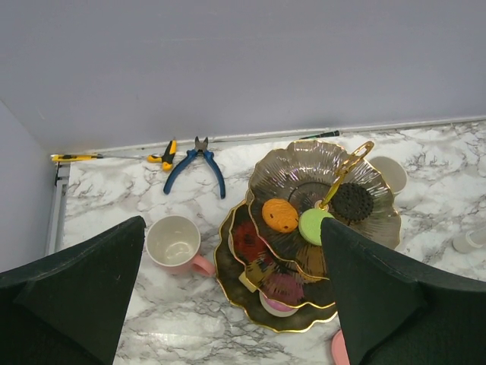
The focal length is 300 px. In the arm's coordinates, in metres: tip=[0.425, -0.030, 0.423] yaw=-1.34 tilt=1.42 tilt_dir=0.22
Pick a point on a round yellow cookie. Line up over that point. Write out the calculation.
Round yellow cookie: pixel (281, 217)
Spot straight below the gripper: (217, 322)
Error right in the image ≈ 0.060 m
Error up in the image ≈ 0.077 m
Image right, in the arm's axes = (cos(yaw), sin(yaw)) = (cos(-1.34), sin(-1.34)) = (0.229, -0.973)
Image up, in the arm's axes = (-sin(yaw), cos(yaw)) = (0.973, 0.229)
Move = error right × image right + error up × image up = 0.060 × (0.229, -0.973) + 0.077 × (0.973, 0.229) = (0.089, -0.041) m
Goal = tip + move = (0.425, -0.030) + (0.089, -0.041) = (0.514, -0.071) m
Distance to move = √(0.089² + (-0.041)²) = 0.098 m
Lined up before the move (within 0.02 m)? 0.098 ≥ 0.02, so no
